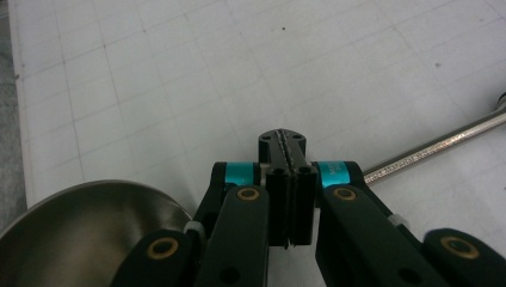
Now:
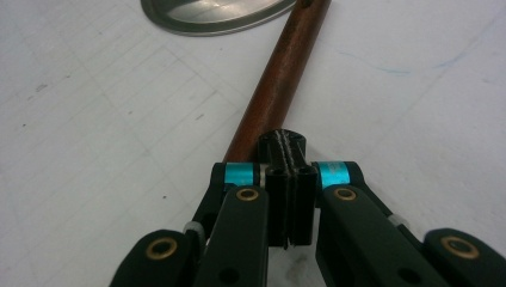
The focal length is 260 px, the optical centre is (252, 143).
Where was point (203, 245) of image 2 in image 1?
on the gripper
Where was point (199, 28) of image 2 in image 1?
out of view
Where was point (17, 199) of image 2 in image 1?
[293, 118]
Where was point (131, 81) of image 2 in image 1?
[436, 25]
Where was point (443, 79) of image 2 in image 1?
out of view
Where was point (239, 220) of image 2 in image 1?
on the gripper
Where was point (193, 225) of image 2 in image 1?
on the gripper
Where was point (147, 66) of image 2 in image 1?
[456, 11]
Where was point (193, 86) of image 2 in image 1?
out of view
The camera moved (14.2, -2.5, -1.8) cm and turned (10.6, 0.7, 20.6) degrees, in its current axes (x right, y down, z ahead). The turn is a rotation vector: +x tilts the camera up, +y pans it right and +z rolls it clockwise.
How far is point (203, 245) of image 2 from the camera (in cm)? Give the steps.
Same point in image 1: it moves with the camera, so can't triangulate
Depth ≈ 6.5 cm
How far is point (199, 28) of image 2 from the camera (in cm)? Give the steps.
Same point in image 1: out of view, so can't triangulate
Depth ≈ 16.2 cm
